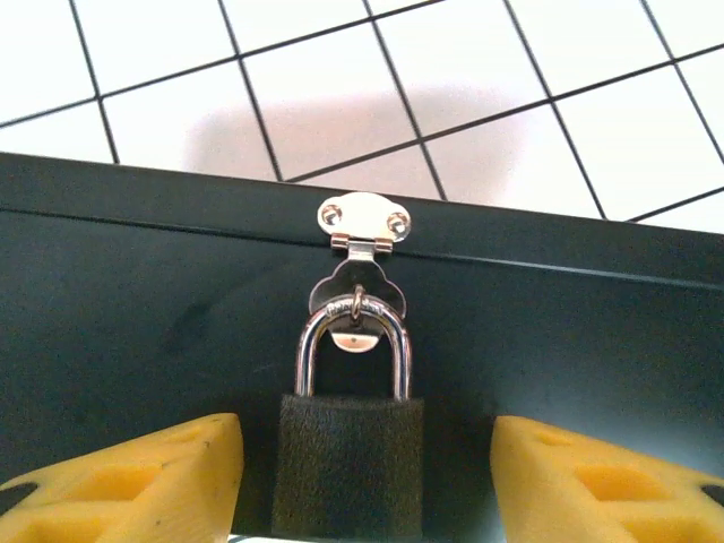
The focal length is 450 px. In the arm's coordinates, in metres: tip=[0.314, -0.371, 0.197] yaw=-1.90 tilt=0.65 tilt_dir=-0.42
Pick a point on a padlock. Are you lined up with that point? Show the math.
Padlock: at (348, 453)
Going straight down, the gripper lands at: (366, 437)
Offset right in the image ≈ -0.004 m
Offset up in the image ≈ 0.000 m
Image right, in the arm's axes = (cos(yaw), sin(yaw)) = (cos(-1.90), sin(-1.90)) = (-0.323, -0.946)
Image up, in the arm's axes = (-sin(yaw), cos(yaw)) = (0.946, -0.323)
Move = offset right × image right + offset up × image up = -0.004 × (-0.323, -0.946) + 0.000 × (0.946, -0.323) = (0.001, 0.004) m
New position = tip + move = (0.314, -0.371) + (0.001, 0.004) = (0.315, -0.367) m
Distance to move = √(0.001² + 0.004²) = 0.004 m
Lined up (within 0.02 m)? 0.004 < 0.02, so yes
